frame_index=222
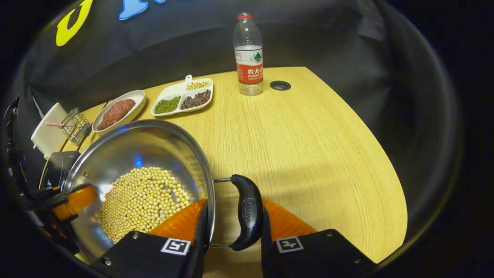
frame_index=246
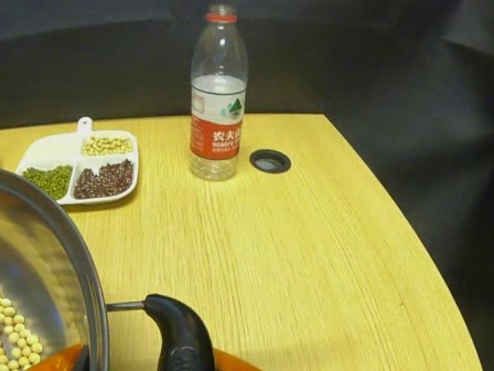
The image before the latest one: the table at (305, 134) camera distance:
24.9 cm.
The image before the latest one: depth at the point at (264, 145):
24.1 cm.
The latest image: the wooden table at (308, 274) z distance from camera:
31.9 cm.
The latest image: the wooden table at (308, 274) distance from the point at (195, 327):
21.9 cm.
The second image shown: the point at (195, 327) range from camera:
11.6 cm.
